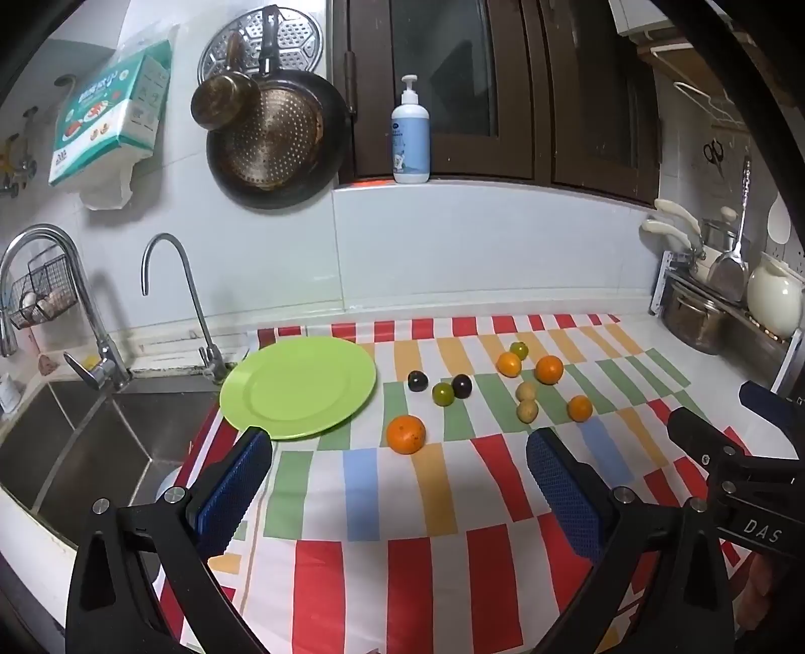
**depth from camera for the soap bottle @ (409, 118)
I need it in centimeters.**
38.2

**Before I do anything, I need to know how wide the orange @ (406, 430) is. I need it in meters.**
0.040

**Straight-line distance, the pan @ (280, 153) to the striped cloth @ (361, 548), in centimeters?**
47.5

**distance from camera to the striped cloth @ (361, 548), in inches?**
8.6

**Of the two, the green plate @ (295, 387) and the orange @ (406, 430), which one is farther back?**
green plate

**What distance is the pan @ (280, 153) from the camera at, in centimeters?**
34.9

